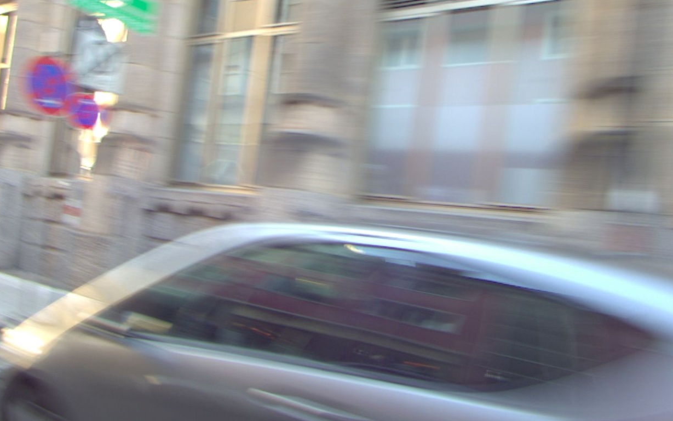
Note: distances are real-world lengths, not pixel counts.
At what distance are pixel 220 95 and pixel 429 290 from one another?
6980 millimetres

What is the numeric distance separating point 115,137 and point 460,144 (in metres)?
4.98

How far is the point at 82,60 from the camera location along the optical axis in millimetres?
5789

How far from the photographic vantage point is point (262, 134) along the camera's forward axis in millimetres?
7872

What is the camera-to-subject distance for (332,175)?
619 centimetres

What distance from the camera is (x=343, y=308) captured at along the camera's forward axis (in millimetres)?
3504

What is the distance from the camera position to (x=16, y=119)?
9.72 meters

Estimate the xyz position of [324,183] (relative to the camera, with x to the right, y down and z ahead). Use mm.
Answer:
(-145, -297, 6171)

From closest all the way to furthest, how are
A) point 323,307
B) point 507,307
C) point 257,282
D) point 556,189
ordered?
point 507,307 < point 257,282 < point 323,307 < point 556,189

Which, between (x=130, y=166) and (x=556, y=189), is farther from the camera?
(x=130, y=166)

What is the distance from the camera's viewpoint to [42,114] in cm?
517

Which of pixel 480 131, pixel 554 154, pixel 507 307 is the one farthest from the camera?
pixel 480 131

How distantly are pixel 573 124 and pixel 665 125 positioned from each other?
3.30 feet

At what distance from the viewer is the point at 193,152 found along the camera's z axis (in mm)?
8576

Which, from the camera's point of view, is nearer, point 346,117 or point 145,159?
point 346,117

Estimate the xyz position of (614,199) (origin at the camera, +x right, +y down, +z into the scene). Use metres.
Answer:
(2.22, -0.08, 4.53)

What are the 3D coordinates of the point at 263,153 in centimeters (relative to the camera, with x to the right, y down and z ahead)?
(-107, -79, 786)

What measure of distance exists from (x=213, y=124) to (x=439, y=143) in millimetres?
3498

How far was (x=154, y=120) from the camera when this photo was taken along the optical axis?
26.9ft

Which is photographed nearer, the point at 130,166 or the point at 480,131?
the point at 480,131

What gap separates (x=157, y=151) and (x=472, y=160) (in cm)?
470

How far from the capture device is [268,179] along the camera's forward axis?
630cm

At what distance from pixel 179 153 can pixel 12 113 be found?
3.84 metres
